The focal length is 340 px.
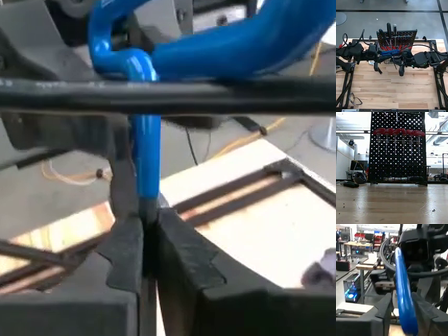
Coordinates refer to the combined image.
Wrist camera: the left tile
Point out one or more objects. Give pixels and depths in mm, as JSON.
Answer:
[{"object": "thin blue shaft", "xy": [144, 189], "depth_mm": 94}]

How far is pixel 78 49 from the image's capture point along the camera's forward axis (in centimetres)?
15.6

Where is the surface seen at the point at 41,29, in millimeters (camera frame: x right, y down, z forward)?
(-50, -55, 127)

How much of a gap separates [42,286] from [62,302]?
2.339ft

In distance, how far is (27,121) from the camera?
0.455 feet

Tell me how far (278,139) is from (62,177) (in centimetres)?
148.5

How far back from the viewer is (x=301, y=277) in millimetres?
606

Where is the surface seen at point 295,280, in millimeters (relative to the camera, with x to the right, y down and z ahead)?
(210, 187, 603)

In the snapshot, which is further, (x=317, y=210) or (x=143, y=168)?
(x=317, y=210)

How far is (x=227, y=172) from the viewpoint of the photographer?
0.853 metres

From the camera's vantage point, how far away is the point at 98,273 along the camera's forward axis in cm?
6.3

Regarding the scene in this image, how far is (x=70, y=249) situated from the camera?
2.364 ft

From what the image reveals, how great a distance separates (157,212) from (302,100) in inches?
1.91

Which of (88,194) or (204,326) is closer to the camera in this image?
(204,326)

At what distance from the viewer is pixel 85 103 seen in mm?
71

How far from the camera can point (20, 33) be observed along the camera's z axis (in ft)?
0.402

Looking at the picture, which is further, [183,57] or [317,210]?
[317,210]

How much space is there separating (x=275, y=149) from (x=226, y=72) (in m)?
0.853
